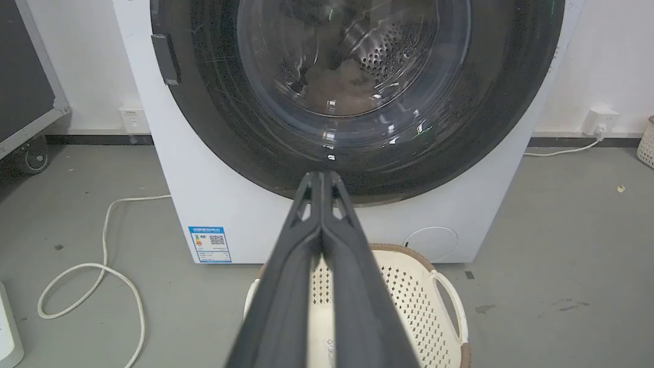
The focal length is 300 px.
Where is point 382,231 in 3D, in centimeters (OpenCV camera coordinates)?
(10.9, 9.4, 60.4)

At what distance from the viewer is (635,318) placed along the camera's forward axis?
60.1 centimetres

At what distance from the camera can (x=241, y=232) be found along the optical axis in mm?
599

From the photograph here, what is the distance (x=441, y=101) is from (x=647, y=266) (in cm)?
74.1

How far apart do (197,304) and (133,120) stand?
0.755m

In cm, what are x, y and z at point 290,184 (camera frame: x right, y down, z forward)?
(-5.8, 0.1, 46.9)

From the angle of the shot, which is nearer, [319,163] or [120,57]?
[319,163]

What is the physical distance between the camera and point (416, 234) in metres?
0.613

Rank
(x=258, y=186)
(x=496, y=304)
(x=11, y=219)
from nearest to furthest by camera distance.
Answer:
1. (x=258, y=186)
2. (x=496, y=304)
3. (x=11, y=219)

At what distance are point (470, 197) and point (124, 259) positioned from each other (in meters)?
0.770

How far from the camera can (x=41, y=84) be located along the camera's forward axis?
0.895 metres

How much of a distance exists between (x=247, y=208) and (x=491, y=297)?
1.771 ft

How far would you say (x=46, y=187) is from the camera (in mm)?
911

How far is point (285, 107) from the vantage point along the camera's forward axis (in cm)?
46.8

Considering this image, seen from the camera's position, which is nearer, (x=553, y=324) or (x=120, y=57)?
(x=553, y=324)

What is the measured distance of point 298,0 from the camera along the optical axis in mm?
380

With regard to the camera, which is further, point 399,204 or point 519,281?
point 519,281

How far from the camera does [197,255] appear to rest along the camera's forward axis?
640 millimetres

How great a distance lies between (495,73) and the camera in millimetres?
369

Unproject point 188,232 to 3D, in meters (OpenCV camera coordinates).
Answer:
(-0.276, 0.097, 0.598)

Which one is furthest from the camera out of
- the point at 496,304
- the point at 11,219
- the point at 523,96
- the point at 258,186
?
the point at 11,219

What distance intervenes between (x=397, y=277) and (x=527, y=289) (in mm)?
326

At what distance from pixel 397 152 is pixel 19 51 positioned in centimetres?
113.1
